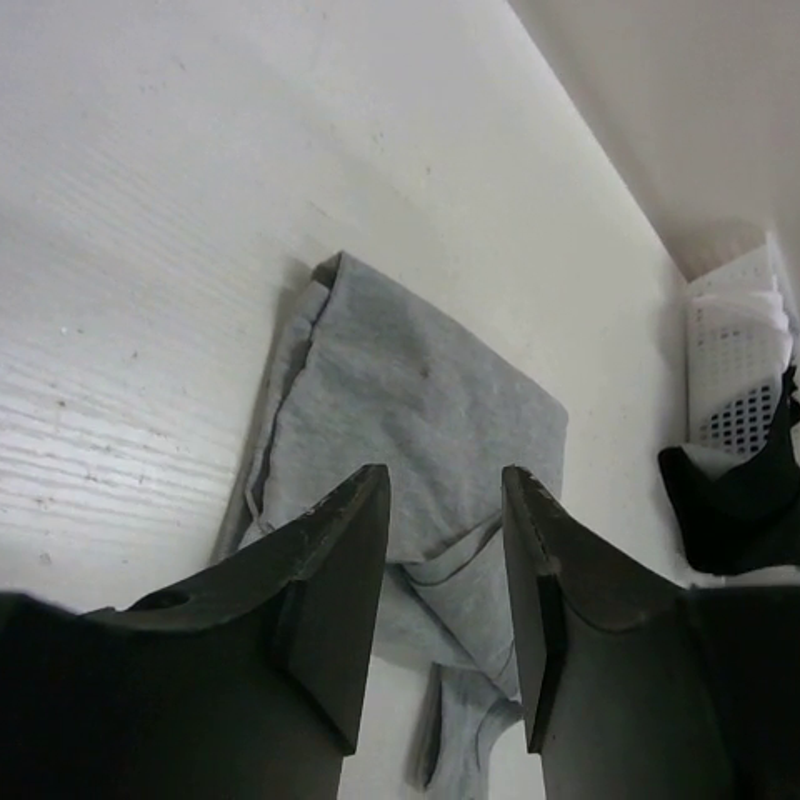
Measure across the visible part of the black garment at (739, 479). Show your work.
Actual size ≈ 12.0 cm
Edges: (668, 497), (796, 466)
Size in the image = √((796 − 668)² + (497 − 466)²) = 132 px
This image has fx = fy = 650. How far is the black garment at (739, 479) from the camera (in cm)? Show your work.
Depth = focal length × actual size / size in the image = 650 × 12.0 / 132 = 59.1 cm
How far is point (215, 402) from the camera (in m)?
0.24
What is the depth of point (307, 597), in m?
0.08
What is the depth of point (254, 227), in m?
0.26
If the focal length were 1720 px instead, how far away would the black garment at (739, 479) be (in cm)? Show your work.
Depth = focal length × actual size / size in the image = 1720 × 12.0 / 132 = 156.4 cm
